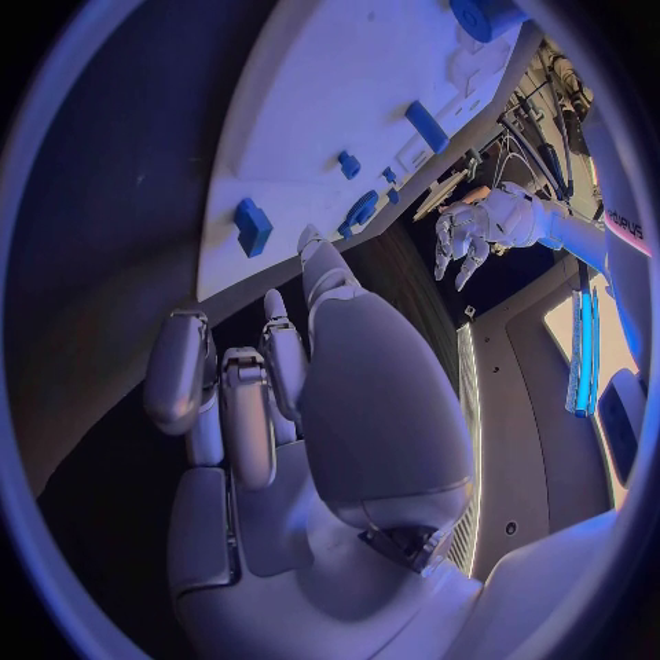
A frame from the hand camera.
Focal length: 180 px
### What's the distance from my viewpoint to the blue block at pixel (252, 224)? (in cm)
It's about 9.4 cm away.

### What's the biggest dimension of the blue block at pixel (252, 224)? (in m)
0.029 m.

